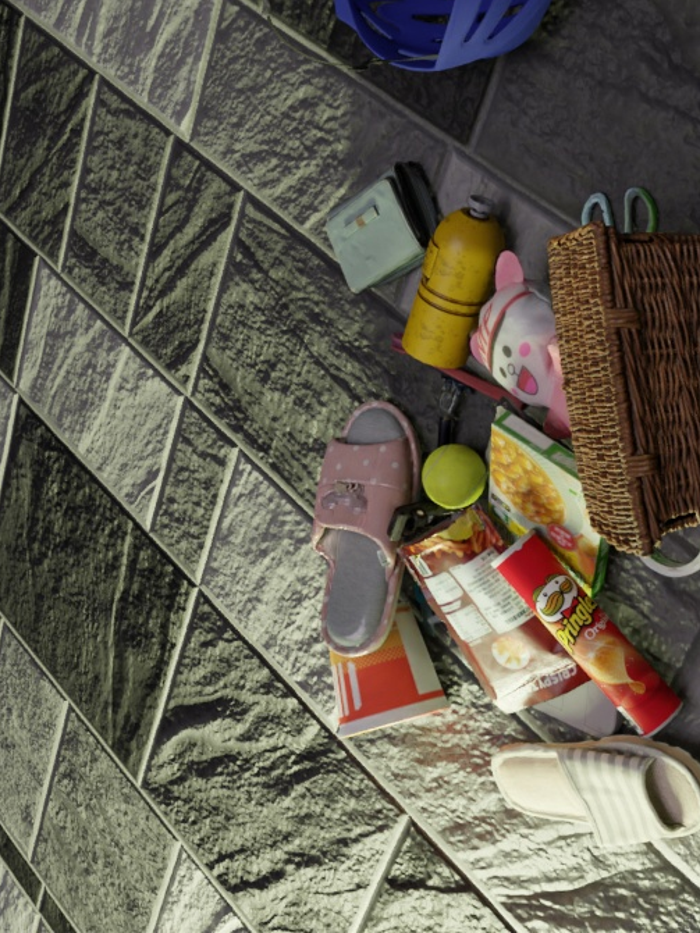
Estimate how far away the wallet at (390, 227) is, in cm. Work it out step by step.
Edges: (331, 249), (437, 201)
Actual size ≈ 12.0 cm
Size in pixels = √((437 - 331)² + (249 - 201)²) = 116 px
Focal length ≈ 1280 px
Depth = focal length · actual size / size in pixels = 1280 · 12.0 / 116 = 132.4 cm
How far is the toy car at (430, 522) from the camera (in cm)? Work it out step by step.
Edges: (389, 537), (462, 508)
Actual size ≈ 8.0 cm
Size in pixels = √((462 - 389)² + (537 - 508)²) = 79 px
Depth = focal length · actual size / size in pixels = 1280 · 8.0 / 79 = 129.6 cm
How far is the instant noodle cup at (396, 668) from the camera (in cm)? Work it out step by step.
Edges: (401, 601), (445, 709)
Actual size ≈ 12.7 cm
Size in pixels = √((445 - 401)² + (709 - 601)²) = 117 px
Depth = focal length · actual size / size in pixels = 1280 · 12.7 / 117 = 138.9 cm
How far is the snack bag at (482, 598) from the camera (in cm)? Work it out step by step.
Edges: (441, 528), (548, 701)
Actual size ≈ 20.0 cm
Size in pixels = √((548 - 441)² + (701 - 528)²) = 203 px
Depth = focal length · actual size / size in pixels = 1280 · 20.0 / 203 = 126.1 cm
